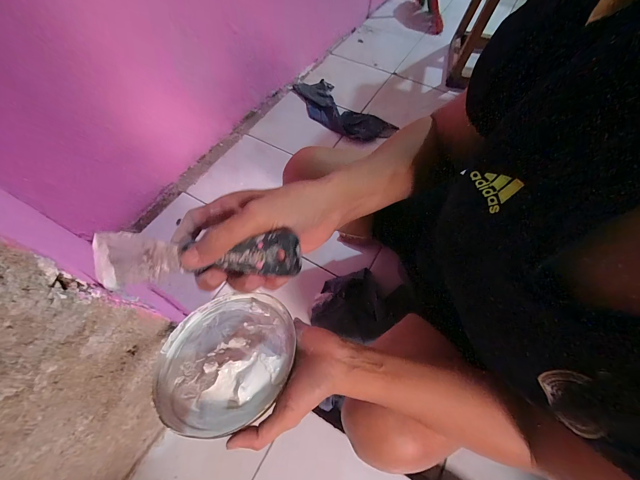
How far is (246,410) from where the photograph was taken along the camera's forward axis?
25.1 cm

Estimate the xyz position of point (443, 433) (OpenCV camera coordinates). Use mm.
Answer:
(127, 199, 283)

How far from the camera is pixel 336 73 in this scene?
117.3 centimetres

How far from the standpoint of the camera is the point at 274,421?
24.0 cm

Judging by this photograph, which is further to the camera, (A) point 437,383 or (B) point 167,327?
(B) point 167,327

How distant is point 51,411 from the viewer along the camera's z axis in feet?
0.806

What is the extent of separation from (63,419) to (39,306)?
15.0cm

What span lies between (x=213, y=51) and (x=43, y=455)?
96.4cm

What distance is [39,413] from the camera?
0.775 ft

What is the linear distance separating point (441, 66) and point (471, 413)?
4.640 ft

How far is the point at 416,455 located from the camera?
292 millimetres

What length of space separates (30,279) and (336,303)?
0.520 meters

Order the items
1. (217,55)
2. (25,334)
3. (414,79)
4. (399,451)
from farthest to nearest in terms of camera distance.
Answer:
(414,79) > (217,55) > (399,451) > (25,334)

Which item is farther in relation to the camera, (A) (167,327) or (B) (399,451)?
(A) (167,327)

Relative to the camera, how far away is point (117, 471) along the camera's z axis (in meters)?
0.417

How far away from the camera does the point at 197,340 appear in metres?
0.313

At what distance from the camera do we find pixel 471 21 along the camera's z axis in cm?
110.4

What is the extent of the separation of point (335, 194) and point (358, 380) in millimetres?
180

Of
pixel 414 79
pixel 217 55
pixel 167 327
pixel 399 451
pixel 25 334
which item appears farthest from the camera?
pixel 414 79

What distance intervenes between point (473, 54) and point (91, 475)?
1548 millimetres

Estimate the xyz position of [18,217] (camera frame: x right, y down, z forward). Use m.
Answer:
(-0.603, -0.046, 0.550)

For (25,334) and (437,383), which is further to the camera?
(437,383)

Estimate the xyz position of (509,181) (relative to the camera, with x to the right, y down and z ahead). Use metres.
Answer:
(0.138, -0.043, 0.201)
